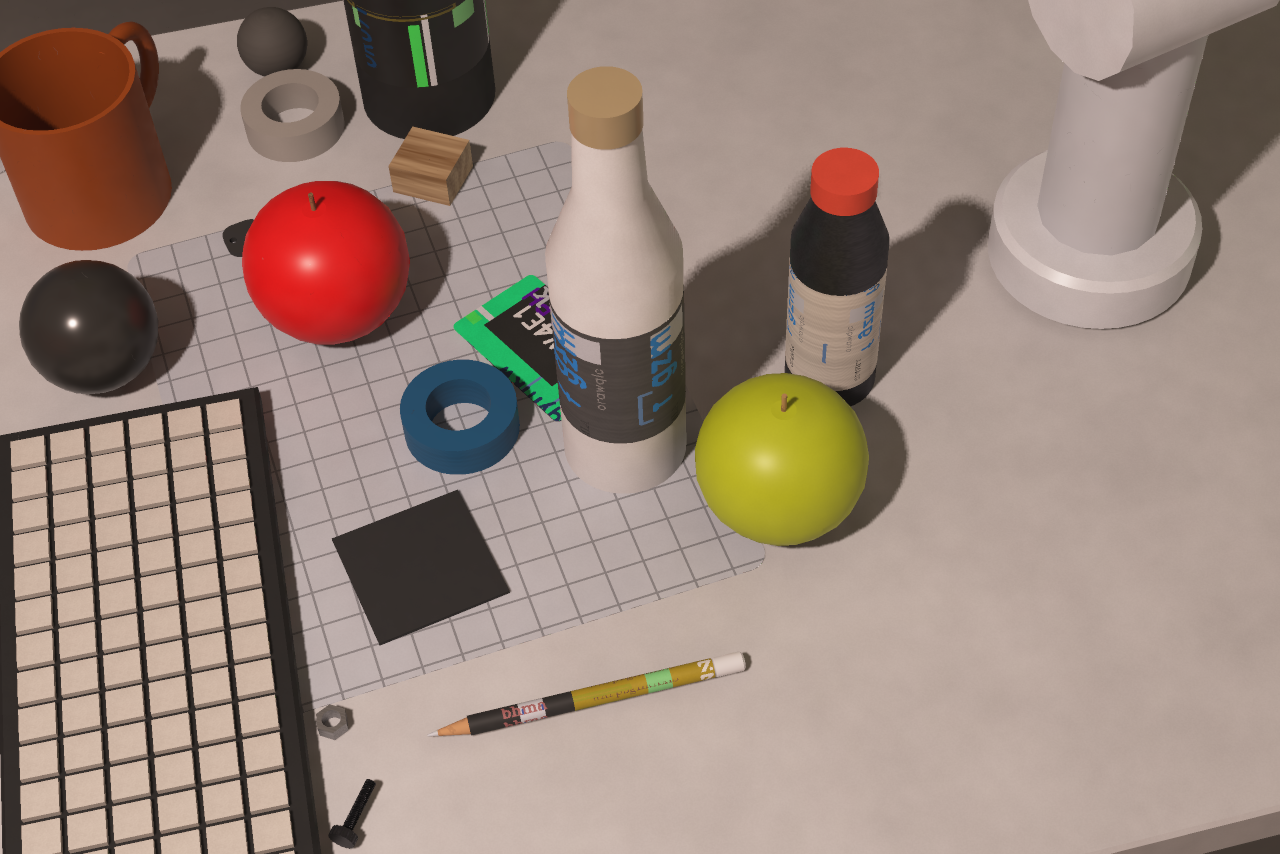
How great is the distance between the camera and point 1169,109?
0.894 m

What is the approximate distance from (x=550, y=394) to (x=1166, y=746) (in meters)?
0.340

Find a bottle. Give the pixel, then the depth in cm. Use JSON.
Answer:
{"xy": [838, 276], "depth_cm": 87.9}

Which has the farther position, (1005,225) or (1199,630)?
(1005,225)

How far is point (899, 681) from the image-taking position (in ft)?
2.827

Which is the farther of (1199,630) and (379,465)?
(379,465)

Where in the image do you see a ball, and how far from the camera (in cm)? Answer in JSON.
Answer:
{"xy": [88, 327], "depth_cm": 92.7}

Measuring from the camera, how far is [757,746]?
2.769 ft

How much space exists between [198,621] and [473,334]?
214 mm

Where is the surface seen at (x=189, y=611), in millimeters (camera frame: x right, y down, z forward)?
(-204, 84, 875)

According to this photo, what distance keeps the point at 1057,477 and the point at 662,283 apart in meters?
0.234

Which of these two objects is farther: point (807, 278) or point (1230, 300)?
point (1230, 300)

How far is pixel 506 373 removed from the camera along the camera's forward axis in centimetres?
97.5

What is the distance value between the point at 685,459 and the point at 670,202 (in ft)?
0.572

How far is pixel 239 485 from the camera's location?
0.917 meters

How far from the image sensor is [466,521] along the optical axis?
0.919 m

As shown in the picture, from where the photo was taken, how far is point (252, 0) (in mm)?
2281

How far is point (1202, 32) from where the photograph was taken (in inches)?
33.48

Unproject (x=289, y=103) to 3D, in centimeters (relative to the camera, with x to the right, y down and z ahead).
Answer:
(-19.9, -18.4, 109.8)
